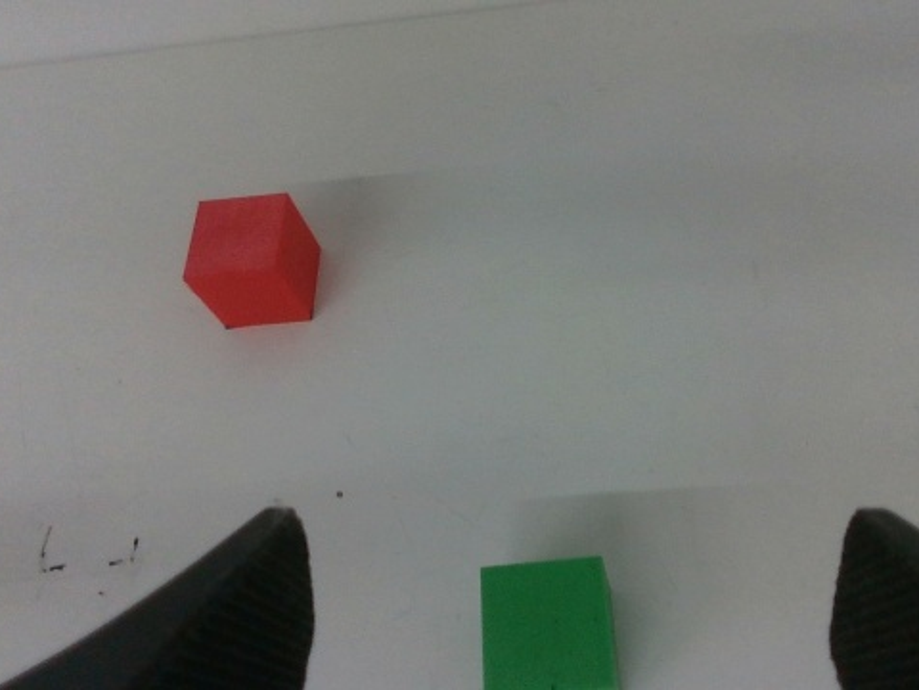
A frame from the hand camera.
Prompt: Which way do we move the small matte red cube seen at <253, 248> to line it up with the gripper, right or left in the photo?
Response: right

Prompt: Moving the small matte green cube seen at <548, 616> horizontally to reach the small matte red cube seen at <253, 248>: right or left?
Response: left

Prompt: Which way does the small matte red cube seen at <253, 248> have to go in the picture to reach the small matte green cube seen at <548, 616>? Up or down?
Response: down

